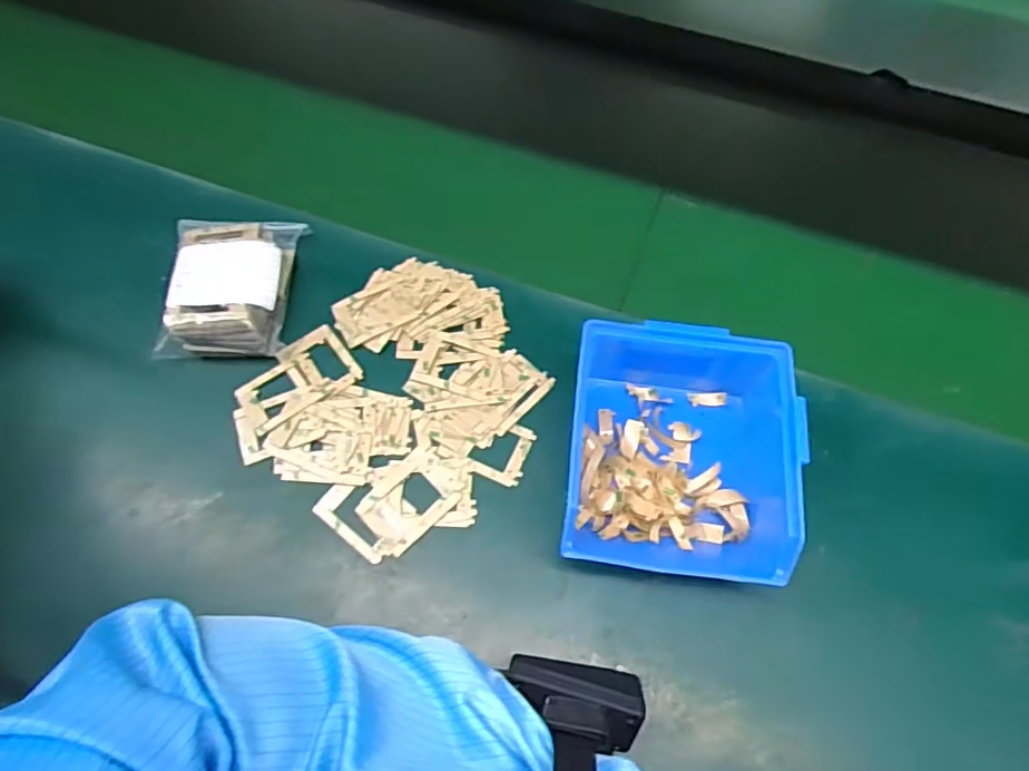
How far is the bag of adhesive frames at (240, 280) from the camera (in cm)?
43.5
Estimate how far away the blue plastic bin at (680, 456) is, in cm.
36.8
